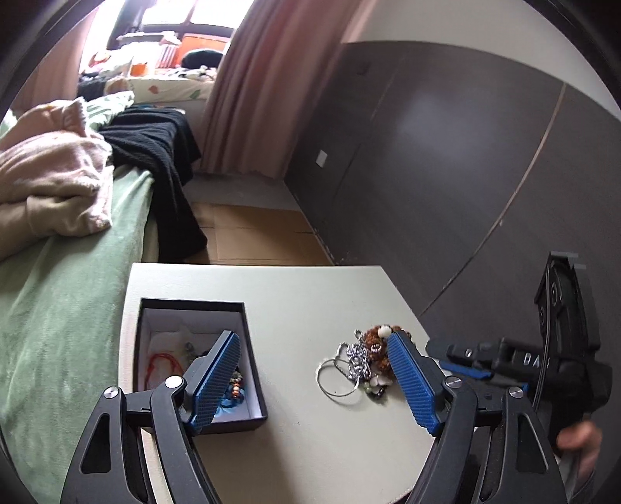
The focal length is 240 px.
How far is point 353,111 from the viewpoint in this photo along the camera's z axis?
1.021 meters

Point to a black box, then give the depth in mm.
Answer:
(254, 372), 177 mm

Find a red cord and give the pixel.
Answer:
[162, 360]

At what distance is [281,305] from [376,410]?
181mm

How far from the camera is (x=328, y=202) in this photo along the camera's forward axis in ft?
4.019

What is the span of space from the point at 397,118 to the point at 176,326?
1018 millimetres

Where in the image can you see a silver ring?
(336, 377)

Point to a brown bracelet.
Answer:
[378, 343]

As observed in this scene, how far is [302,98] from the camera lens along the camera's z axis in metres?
1.213

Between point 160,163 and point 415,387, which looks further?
point 160,163

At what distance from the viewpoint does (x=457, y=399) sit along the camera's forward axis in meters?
0.059

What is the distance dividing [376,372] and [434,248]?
1.862 ft

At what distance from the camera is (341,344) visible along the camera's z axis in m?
0.296

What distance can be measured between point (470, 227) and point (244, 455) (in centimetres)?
73.7

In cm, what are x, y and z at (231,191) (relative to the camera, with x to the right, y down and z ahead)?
(-49.8, -48.2, 136.5)

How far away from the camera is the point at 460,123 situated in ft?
1.854

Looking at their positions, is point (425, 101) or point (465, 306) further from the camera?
point (425, 101)

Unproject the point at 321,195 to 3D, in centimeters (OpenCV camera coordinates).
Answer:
(5.1, -41.3, 128.2)

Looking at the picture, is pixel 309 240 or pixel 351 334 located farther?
pixel 309 240

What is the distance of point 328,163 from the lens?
1217 mm

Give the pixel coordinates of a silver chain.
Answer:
[359,358]

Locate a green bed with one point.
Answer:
(58, 310)

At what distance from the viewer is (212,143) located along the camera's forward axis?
1.222m
